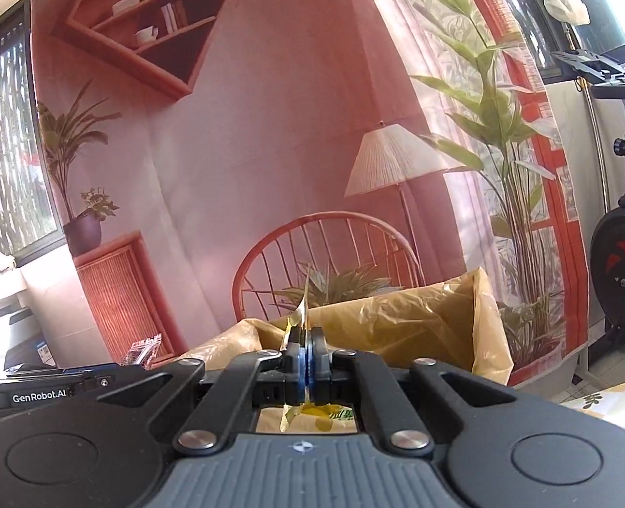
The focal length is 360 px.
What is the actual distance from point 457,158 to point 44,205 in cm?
157.1

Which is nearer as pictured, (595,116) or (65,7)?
(65,7)

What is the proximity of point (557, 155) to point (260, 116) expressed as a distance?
0.735 metres

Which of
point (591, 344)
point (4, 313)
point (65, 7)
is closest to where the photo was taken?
point (65, 7)

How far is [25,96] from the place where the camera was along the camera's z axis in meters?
1.148

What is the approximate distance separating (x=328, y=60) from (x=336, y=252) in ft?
1.326

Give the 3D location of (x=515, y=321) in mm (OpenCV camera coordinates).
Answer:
(507, 171, 789)

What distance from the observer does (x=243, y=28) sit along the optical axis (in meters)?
0.652

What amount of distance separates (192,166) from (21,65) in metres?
1.420

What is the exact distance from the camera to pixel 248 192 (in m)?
0.704

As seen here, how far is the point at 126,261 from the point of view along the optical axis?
695 mm

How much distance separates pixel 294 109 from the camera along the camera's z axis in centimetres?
68.8

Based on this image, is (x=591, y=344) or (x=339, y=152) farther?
(x=591, y=344)

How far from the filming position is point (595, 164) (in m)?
1.042

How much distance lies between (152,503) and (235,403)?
0.103 feet

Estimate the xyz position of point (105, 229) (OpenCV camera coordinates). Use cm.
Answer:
(-44.6, -5.2, 68.5)

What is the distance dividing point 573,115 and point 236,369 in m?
1.483

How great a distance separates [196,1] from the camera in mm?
631

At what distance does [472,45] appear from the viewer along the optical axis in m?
0.692

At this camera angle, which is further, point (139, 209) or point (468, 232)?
point (468, 232)

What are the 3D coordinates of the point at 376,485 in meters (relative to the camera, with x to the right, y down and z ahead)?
(0.010, 0.035, 0.046)

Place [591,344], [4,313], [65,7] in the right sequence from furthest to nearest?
[591,344], [4,313], [65,7]

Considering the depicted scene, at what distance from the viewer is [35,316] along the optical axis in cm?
102.6
